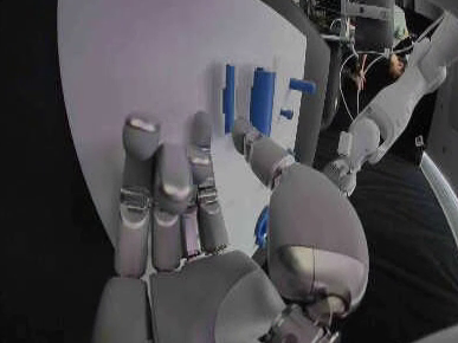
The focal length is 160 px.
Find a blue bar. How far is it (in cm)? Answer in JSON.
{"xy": [264, 83], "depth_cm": 14.2}
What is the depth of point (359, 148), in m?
0.332
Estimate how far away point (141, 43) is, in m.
0.080
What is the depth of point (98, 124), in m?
0.074
